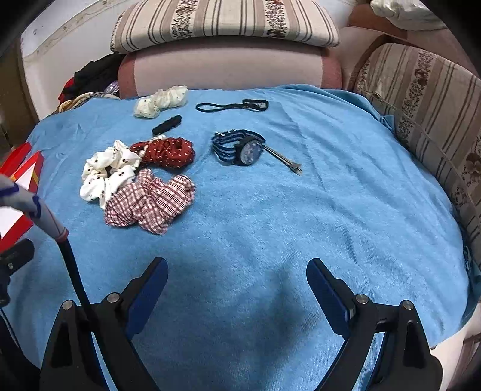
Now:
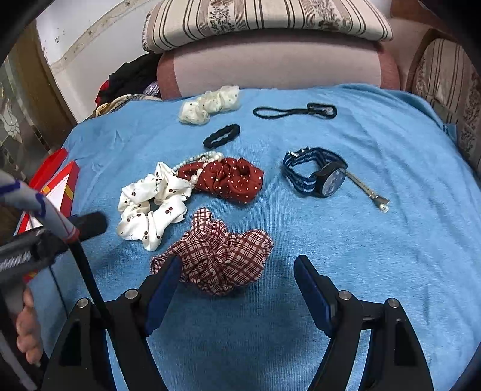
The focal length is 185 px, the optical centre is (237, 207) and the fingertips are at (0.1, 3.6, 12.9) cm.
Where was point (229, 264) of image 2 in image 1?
[160, 195]
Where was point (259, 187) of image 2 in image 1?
[189, 154]
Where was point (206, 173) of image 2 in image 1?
[150, 147]
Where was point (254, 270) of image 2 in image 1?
[178, 200]
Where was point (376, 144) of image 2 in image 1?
[297, 126]
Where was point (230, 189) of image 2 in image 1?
[167, 157]
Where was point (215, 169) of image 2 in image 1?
[158, 144]
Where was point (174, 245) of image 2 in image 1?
[123, 189]
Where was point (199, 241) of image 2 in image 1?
[141, 184]
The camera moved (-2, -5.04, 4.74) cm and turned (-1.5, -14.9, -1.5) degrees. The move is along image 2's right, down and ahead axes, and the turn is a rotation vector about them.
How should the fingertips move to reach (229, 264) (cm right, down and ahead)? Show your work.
In image 1: (160, 195)
Lens distortion: small
With the camera's turn undone = (160, 195) rotated by (1.5, 14.9, 1.5) degrees = (212, 190)
Parallax in y = 190 - 264 = -74 px
Pixels from centre = 190 - 207 = -17 px
Depth = (focal length × move down - pixels from centre × move ahead) / parallax = (185 × (-5.04) - (-17) × 4.74) / (-74) = (-932.4 - (-80.58)) / (-74) = -851.82 / (-74) = 11.5 cm
Right of the camera = (x - centre x) × depth / focal length = (229 - 237) × 11.5 / 185 = -0.5 cm
Down from the camera = (y - centre y) × depth / focal length = (264 - 207) × 11.5 / 185 = 3.5 cm
Offset = (right, down, depth) - fingertips = (-0.5, 3.5, 11.5) - (0.1, 3.6, 12.9) = (-0.6, -0.1, -1.4) cm
If I closed now, would that point be between the fingertips? yes
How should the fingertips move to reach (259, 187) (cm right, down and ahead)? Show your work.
In image 1: (189, 154)
Lens distortion: too large to triangulate
Depth by eye ≈ 15.9 cm
Right of the camera = (x - centre x) × depth / focal length = (259 - 237) × 15.9 / 185 = 1.9 cm
Down from the camera = (y - centre y) × depth / focal length = (187 - 207) × 15.9 / 185 = -1.7 cm
Offset = (right, down, depth) - fingertips = (1.9, -1.7, 15.9) - (0.1, 3.6, 12.9) = (1.8, -5.3, 3.0) cm
If I closed now, would that point be between the fingertips? no
